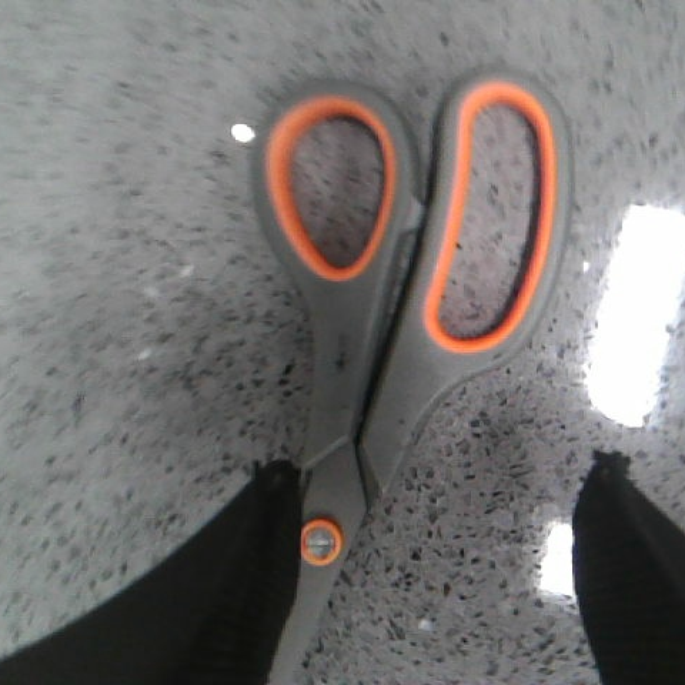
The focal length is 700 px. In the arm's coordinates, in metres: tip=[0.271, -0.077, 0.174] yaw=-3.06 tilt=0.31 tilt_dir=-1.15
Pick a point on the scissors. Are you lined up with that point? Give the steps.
Scissors: at (381, 381)
Going straight down, the gripper lands at: (460, 428)
Error right in the image ≈ -0.019 m
Error up in the image ≈ 0.013 m
Image right, in the arm's axes = (cos(yaw), sin(yaw)) = (cos(-3.06), sin(-3.06)) = (-0.997, -0.082)
Image up, in the arm's axes = (-sin(yaw), cos(yaw)) = (0.082, -0.997)
Move = error right × image right + error up × image up = -0.019 × (-0.997, -0.082) + 0.013 × (0.082, -0.997) = (0.020, -0.011) m
New position = tip + move = (0.271, -0.077) + (0.020, -0.011) = (0.291, -0.088) m
Length of the move = √(0.020² + (-0.011)²) = 0.023 m
Lined up (within 0.02 m)? 0.023 ≥ 0.02, so no
